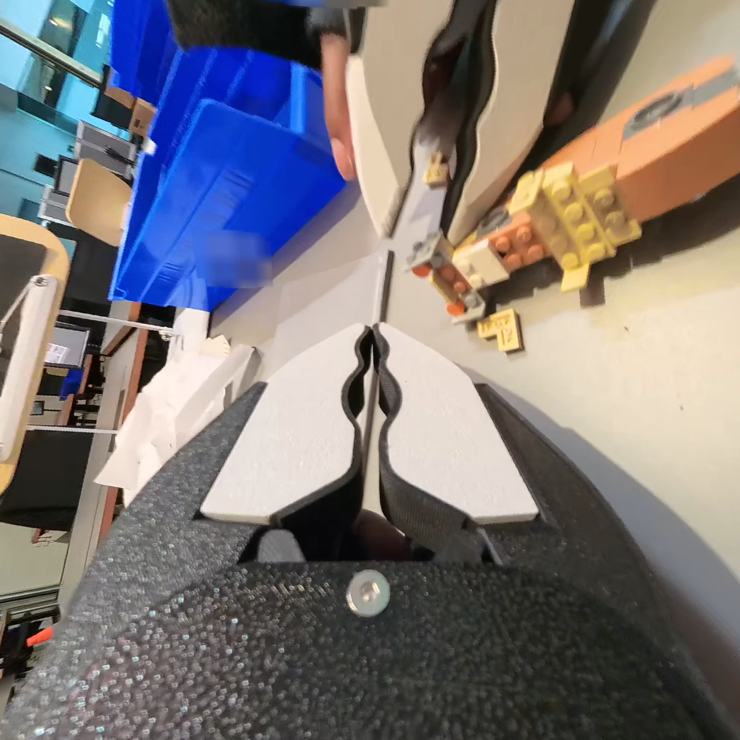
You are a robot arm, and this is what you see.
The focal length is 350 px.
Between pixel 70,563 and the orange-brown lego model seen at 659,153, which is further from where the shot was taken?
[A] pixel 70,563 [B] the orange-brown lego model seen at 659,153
A

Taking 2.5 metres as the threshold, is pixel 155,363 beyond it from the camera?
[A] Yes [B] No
B

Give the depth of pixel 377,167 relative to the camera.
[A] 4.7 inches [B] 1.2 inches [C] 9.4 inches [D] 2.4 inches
A

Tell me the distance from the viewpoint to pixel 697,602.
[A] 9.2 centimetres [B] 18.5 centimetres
A

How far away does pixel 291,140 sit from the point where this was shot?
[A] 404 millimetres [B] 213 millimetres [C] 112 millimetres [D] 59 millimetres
B

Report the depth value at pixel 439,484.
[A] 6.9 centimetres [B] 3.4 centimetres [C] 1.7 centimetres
A

